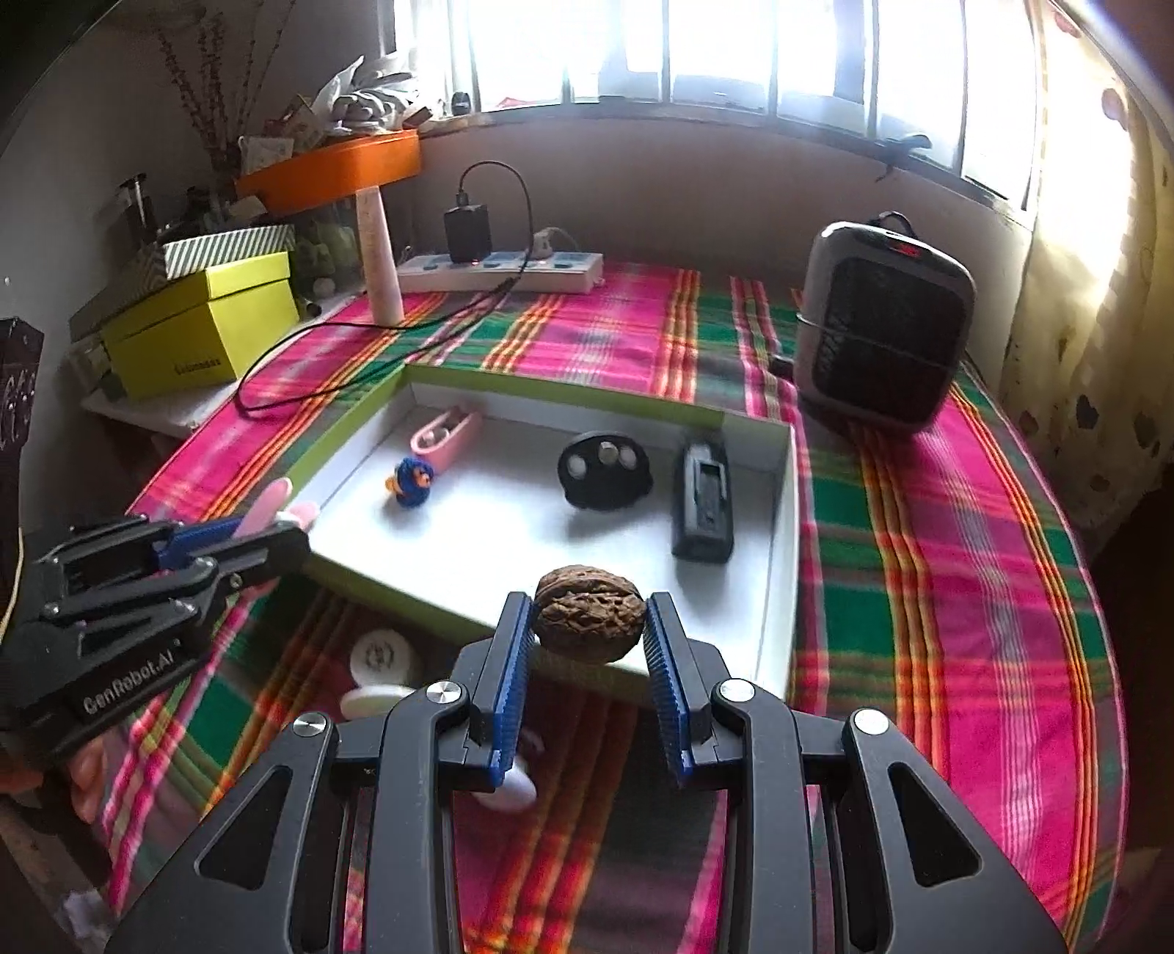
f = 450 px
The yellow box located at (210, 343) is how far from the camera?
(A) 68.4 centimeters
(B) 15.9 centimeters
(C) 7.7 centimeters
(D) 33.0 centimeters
(D) 33.0 centimeters
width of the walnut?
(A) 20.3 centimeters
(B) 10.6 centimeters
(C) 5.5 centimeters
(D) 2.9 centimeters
(D) 2.9 centimeters
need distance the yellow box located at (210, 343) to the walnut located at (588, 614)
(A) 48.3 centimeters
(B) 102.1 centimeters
(A) 48.3 centimeters
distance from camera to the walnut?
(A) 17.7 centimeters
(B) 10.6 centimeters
(B) 10.6 centimeters
